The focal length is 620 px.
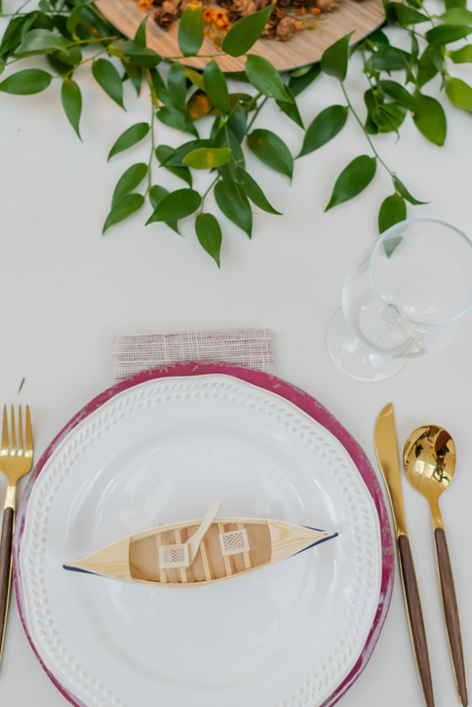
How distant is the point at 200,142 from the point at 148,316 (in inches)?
6.9

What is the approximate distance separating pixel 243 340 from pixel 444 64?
0.34 m

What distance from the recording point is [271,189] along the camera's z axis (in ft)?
2.06

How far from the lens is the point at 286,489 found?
1.81 ft

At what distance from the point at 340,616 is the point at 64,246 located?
16.5 inches

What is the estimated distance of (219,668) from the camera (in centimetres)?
53

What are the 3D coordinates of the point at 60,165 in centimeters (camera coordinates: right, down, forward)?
(-18, -19, 63)

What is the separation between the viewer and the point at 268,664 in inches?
20.7

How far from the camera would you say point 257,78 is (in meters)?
0.52

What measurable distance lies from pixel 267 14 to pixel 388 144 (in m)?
0.21

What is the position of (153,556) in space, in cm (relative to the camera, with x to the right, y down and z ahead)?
(-6, 16, 50)

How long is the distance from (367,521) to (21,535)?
290mm

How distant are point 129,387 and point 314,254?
23 cm

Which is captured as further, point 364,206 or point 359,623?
point 364,206

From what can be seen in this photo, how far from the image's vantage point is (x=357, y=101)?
637 mm

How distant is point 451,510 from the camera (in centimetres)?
58

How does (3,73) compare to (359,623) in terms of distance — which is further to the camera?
(3,73)

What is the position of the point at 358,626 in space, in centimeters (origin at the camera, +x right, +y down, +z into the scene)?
(10, 22, 52)

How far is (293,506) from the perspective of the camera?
1.81 feet

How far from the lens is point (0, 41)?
2.08 ft

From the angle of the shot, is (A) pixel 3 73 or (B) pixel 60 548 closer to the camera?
(B) pixel 60 548
